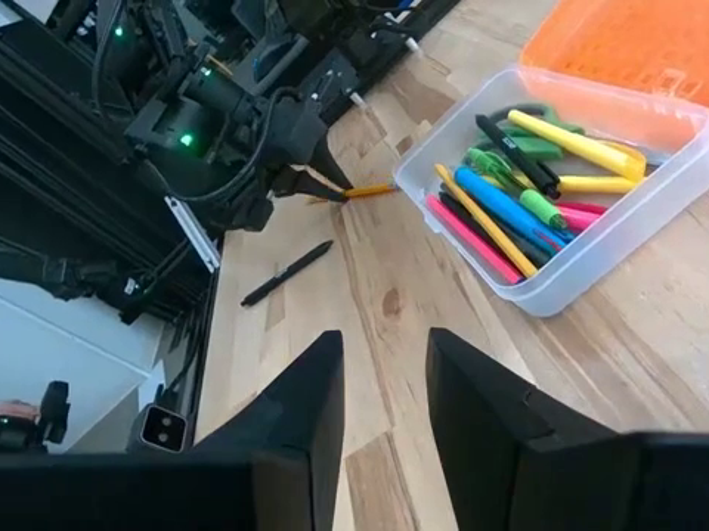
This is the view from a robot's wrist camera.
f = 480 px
The black pen at pixel (285, 276) appears at a camera distance of 0.529 m.
The spot at pixel (83, 31) lies at roughly 3.491 m from the camera.
Straight-line distance, the black pen at pixel (285, 276) to the spot at pixel (588, 53): 0.348 m.
The spot at pixel (671, 84) appears at a camera distance of 0.301 m.
The z-distance from the camera to the spot at pixel (446, 500) is 0.247 m.
